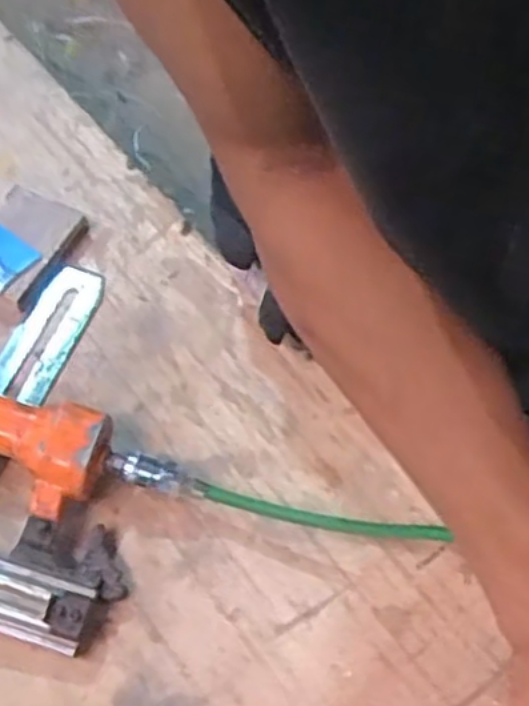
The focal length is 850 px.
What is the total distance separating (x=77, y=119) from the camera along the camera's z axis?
696 mm

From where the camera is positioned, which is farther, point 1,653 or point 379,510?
point 379,510

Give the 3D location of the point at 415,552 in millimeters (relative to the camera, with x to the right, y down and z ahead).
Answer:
(91, 121, 524)

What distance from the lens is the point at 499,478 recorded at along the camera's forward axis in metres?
0.360

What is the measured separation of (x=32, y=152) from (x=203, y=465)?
312mm

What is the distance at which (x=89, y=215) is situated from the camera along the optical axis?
2.120ft

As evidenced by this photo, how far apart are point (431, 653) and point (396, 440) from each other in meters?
0.174

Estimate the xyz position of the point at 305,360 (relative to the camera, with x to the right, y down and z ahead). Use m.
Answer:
(0.028, 0.005, 0.588)

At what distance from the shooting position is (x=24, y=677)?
46.8cm

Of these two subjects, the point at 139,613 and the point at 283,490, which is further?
the point at 283,490

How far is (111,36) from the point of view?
76.26 inches

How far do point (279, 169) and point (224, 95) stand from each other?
41 mm

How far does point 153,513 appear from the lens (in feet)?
1.731

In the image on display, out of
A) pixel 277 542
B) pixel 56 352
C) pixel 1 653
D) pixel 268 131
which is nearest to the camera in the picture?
pixel 268 131

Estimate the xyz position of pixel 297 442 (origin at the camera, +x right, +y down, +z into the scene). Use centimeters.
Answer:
(2.1, 5.9, 56.0)

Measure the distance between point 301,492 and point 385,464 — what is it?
5.8 centimetres

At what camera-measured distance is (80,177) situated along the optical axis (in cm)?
66.6

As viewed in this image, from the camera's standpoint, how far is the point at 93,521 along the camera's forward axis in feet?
1.706

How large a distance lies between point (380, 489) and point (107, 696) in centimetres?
20.7

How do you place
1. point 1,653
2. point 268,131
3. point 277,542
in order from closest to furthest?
1. point 268,131
2. point 1,653
3. point 277,542

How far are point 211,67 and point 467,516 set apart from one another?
0.215m

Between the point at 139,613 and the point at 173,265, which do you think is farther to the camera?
the point at 173,265

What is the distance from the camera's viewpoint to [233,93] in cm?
34.7
